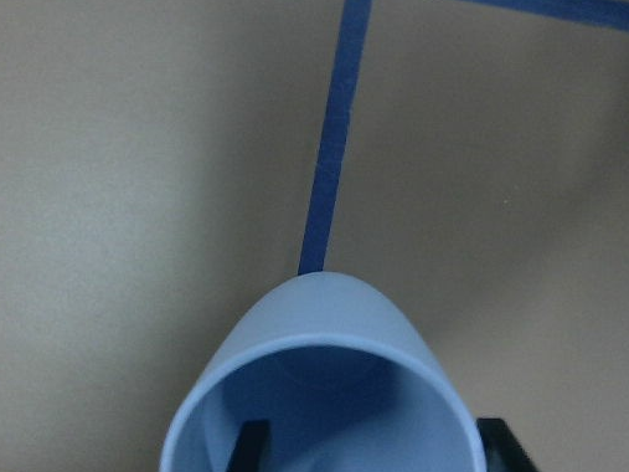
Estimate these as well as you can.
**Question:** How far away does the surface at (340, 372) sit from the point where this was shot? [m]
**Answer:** 0.237 m.

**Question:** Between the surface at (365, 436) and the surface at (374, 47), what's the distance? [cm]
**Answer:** 14.3 cm.

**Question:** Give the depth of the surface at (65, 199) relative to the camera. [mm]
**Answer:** 232 mm.

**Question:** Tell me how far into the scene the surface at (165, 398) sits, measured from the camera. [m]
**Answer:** 0.247 m.

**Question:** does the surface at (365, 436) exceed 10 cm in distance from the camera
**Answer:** Yes.

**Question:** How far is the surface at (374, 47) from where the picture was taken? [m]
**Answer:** 0.215 m.

